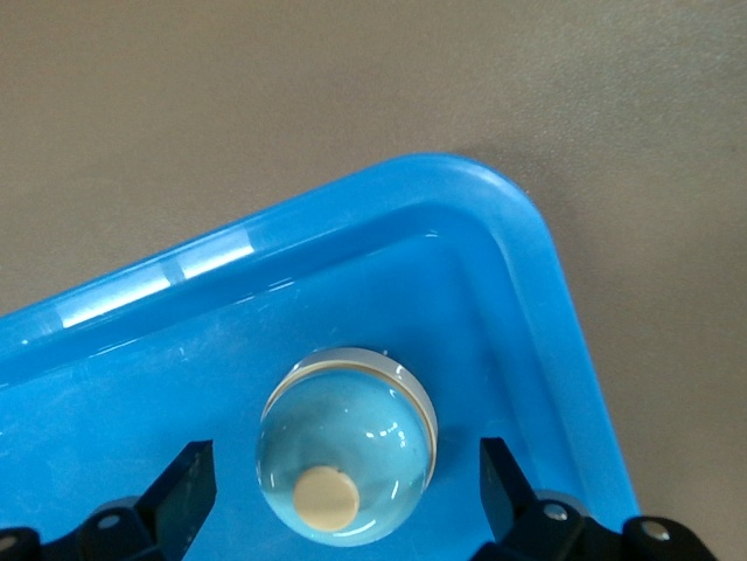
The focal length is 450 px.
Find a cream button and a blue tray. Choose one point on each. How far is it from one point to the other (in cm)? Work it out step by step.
Cream button: pixel (325, 496), depth ≈ 13.0 cm
Blue tray: pixel (418, 260), depth ≈ 15.7 cm
Gap across the image ≈ 7.5 cm
Depth gap = 15.7 - 13.0 = 2.7 cm
Total distance = √(gap across the image² + depth gap²) = √(7.5² + 2.7²) = 8.0 cm
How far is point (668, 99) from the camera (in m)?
0.14
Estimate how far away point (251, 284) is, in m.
0.16
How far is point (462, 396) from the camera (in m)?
0.16
